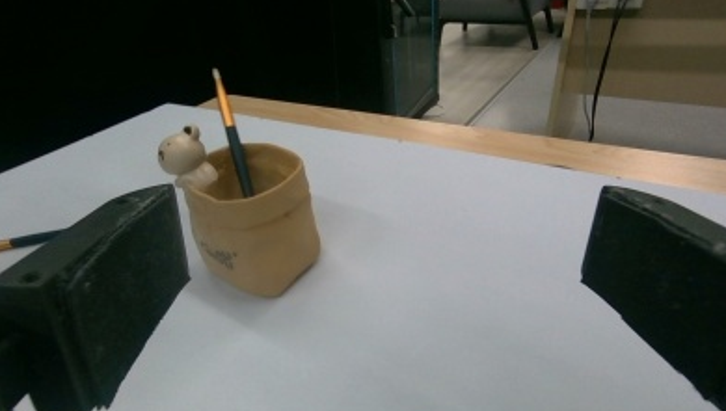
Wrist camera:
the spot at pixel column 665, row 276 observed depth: 0.07 m
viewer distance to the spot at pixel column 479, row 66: 2.89 m
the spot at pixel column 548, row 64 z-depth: 2.74 m
